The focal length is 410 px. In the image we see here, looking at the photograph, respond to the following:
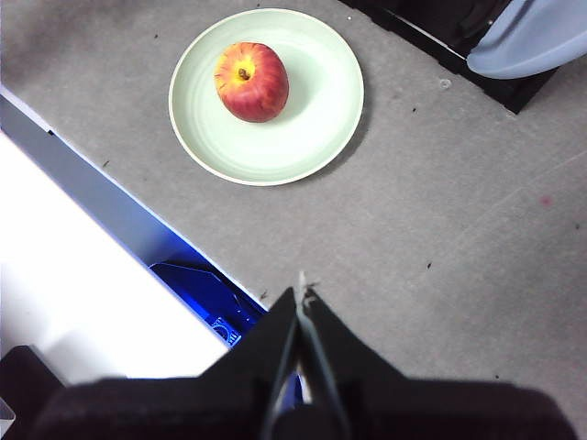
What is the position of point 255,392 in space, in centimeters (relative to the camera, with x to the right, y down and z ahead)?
(-0.7, 2.6, 6.2)

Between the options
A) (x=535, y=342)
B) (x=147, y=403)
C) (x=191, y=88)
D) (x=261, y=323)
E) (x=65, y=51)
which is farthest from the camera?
(x=65, y=51)

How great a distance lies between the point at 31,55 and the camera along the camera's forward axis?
1.536 feet

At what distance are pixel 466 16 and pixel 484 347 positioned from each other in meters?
0.347

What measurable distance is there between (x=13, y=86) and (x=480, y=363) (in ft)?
1.845

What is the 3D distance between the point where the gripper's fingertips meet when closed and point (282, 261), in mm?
273

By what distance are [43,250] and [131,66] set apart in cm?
21.7

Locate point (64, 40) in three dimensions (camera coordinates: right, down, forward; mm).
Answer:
(-268, -203, 471)

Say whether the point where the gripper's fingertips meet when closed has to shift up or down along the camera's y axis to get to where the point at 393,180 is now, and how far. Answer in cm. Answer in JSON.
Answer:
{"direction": "up", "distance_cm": 6.5}

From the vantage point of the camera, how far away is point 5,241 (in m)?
0.410

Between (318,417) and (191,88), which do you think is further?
(191,88)

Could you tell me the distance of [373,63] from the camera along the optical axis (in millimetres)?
453

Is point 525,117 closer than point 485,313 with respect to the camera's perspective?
No

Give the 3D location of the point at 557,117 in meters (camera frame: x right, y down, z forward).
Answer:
(0.265, -0.104, 0.429)

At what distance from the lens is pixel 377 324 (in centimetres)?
38.8

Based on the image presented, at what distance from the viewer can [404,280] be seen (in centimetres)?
39.6

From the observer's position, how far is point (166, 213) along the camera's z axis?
16.53 inches

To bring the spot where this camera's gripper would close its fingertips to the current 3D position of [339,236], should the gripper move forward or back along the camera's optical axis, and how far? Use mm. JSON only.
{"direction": "forward", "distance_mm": 275}

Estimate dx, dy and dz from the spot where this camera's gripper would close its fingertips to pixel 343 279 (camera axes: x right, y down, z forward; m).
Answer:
(0.041, 0.033, 0.265)

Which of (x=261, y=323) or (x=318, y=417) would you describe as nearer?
(x=318, y=417)

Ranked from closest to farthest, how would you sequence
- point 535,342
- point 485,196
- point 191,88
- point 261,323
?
point 261,323 → point 535,342 → point 485,196 → point 191,88

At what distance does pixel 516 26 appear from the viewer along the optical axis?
42.8 centimetres

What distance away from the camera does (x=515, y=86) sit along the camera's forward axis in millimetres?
407

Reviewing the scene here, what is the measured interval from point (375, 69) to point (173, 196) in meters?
0.255

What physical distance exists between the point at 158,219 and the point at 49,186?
0.385 ft

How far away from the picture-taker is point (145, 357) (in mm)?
380

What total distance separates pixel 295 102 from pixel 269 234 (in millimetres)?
145
